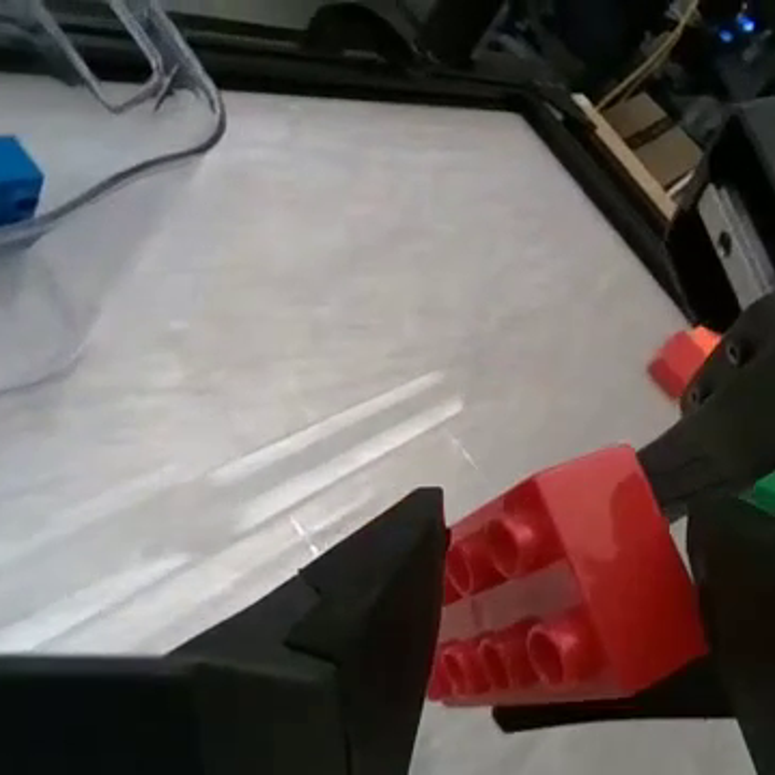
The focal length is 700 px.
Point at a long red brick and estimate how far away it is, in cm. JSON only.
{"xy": [560, 580], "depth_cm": 9.8}
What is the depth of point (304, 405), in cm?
28.9
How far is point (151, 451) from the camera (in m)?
0.24
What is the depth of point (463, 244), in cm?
43.0
